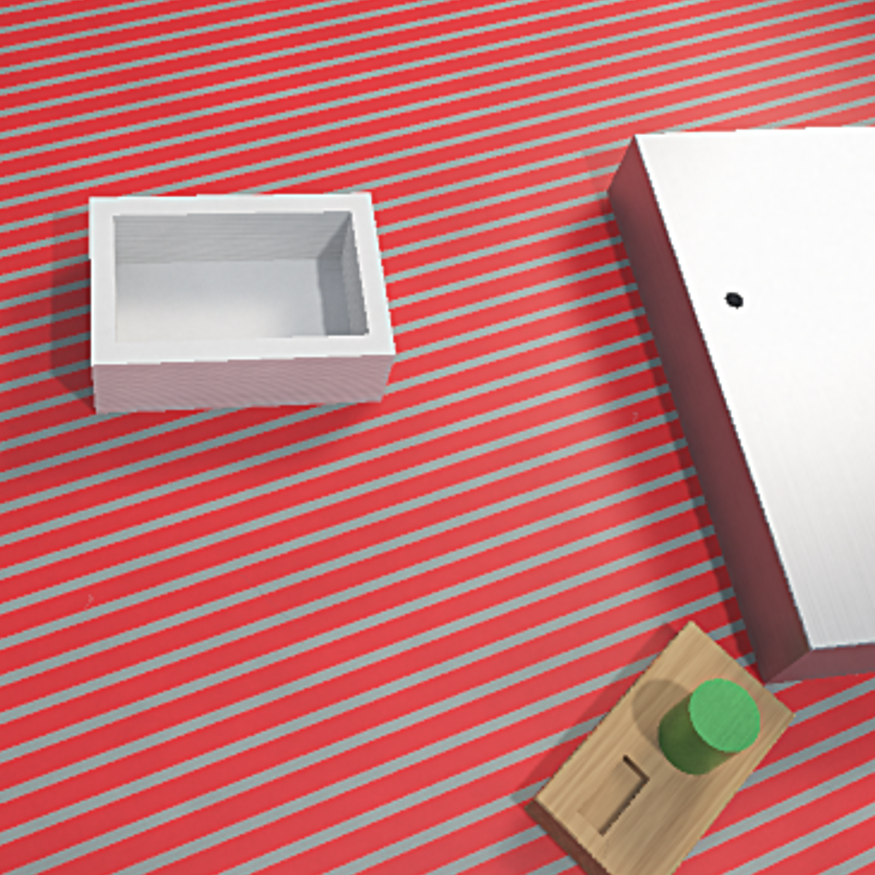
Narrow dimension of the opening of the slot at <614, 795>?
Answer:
1.0 centimetres.
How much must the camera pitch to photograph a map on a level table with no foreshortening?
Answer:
29 deg.
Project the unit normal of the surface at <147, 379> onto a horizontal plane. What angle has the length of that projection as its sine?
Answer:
90 deg.
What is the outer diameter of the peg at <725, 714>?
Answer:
2.1 centimetres.
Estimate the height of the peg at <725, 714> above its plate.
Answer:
2.8 centimetres.
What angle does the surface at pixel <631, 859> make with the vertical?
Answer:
90 deg.
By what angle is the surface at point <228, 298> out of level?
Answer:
0 deg.
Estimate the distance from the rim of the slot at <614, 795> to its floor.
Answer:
0.4 centimetres.
